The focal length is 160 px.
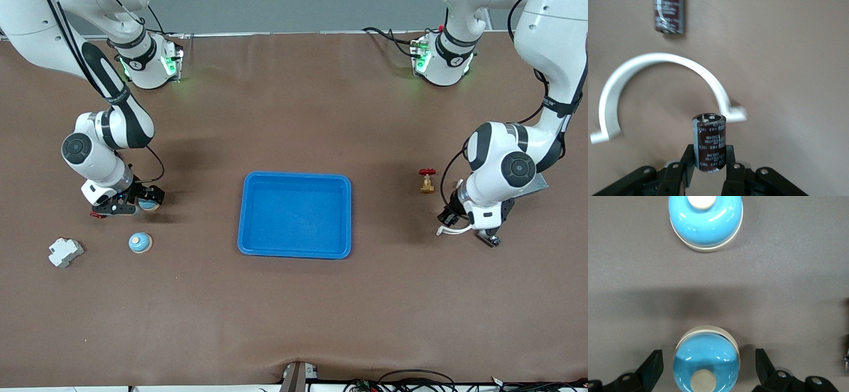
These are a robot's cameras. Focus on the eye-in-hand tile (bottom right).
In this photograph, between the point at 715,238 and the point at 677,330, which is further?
the point at 677,330

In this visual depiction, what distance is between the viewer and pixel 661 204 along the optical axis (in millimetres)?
145

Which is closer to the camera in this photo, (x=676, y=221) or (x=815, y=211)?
(x=676, y=221)

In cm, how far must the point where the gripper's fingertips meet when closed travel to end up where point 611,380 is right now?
10.7

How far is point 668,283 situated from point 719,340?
0.236 ft

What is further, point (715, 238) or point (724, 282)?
point (724, 282)

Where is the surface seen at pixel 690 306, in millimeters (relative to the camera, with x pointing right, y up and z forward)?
(-28, -12, 154)

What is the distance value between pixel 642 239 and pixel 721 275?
83 mm

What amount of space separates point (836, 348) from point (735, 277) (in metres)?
0.120

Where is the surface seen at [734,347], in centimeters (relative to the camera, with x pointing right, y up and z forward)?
(1.4, -4.8, 14.5)

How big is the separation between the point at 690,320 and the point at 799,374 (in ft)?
0.398

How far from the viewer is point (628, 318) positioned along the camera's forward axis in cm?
15.7

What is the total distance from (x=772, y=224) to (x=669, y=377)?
18.0cm

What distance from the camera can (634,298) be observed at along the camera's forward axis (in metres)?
0.155

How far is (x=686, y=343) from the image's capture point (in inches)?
5.10

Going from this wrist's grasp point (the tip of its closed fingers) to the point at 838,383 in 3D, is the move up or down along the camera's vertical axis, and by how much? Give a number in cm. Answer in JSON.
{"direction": "down", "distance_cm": 2.8}

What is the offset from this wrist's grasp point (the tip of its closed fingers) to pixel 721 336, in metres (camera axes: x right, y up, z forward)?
(0.013, 0.022, -0.021)

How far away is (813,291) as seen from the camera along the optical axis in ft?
0.483

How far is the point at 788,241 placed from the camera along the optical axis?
0.143 metres

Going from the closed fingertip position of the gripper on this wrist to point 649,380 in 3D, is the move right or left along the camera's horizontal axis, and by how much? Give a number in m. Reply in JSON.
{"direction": "left", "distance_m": 0.043}

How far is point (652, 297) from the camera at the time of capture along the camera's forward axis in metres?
0.154

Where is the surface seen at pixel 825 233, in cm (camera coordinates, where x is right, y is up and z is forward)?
(9.6, 5.5, 14.1)

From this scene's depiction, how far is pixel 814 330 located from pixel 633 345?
0.595 feet

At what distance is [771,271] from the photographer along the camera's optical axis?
5.78 inches

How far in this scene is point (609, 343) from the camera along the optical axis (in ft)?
0.527
